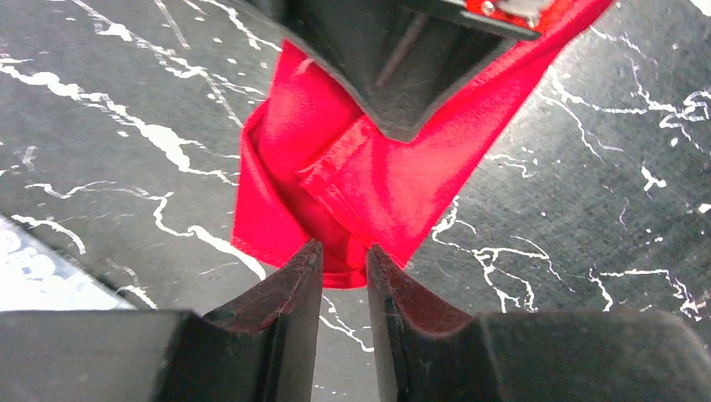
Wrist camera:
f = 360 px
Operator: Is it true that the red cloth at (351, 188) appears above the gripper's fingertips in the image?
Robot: Yes.
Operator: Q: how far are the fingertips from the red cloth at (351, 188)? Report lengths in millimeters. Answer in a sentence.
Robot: Measured from the fingertips, the red cloth at (351, 188) is 32mm away.
